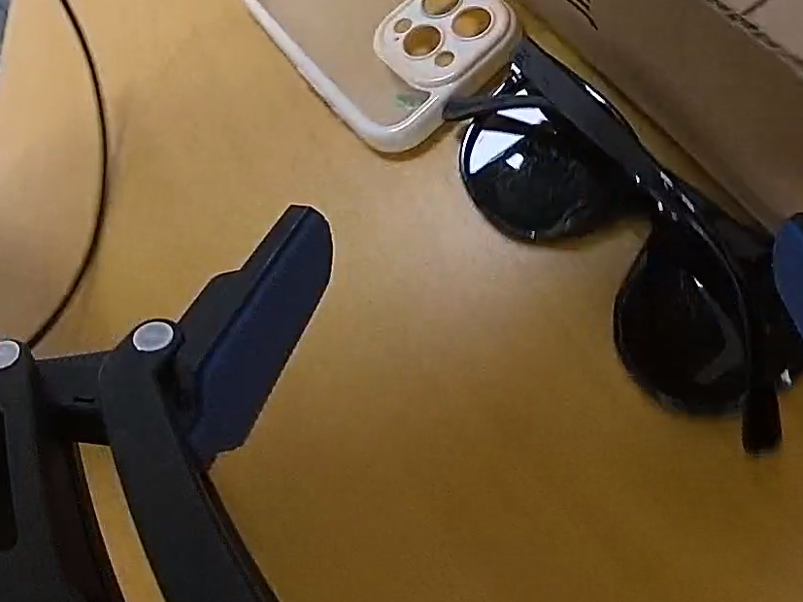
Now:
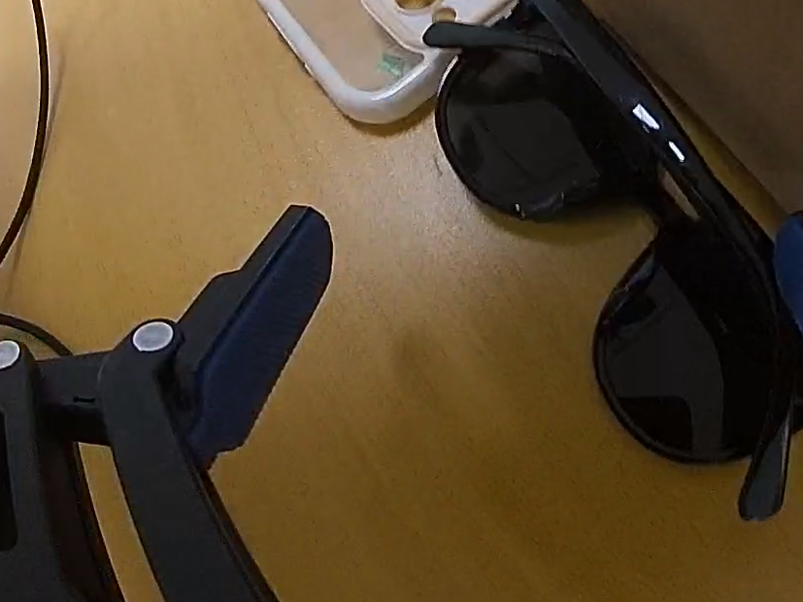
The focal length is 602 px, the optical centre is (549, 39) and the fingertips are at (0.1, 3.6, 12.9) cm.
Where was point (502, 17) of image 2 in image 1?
[493, 57]
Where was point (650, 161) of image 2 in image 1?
[630, 182]
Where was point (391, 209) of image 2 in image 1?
[418, 229]
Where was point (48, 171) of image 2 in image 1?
[113, 222]
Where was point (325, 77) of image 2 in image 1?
[350, 116]
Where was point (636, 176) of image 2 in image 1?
[623, 191]
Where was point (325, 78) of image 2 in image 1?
[350, 117]
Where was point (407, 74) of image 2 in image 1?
[418, 108]
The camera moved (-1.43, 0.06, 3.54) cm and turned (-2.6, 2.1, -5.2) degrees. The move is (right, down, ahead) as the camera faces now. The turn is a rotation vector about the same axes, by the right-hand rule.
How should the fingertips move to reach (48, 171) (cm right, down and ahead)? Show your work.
Match in image 1: (113, 222)
Lens distortion: too large to triangulate
Estimated depth: about 17.0 cm
Right of the camera: about -19.7 cm
Down from the camera: about 5.2 cm
From the fingertips = (right, down, depth) - fingertips = (-19.7, 5.2, 17.0) - (0.1, 3.6, 12.9) = (-19.8, 1.6, 4.1) cm
Would closing now pinch that exact spot? no
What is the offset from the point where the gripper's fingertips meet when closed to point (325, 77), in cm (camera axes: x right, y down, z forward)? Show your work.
Match in image 1: (350, 116)
Lens distortion: small
With the camera's turn undone = (350, 116) rotated by (2.6, -2.1, 5.2) degrees = (321, 70)
Disparity in y = 70 - 77 = -7 px, too small to triangulate
Estimated depth: about 17.2 cm
Right of the camera: about -6.7 cm
Down from the camera: about 1.1 cm
From the fingertips = (right, down, depth) - fingertips = (-6.7, 1.1, 17.2) - (0.1, 3.6, 12.9) = (-6.8, -2.5, 4.3) cm
Would closing now pinch that exact spot? no
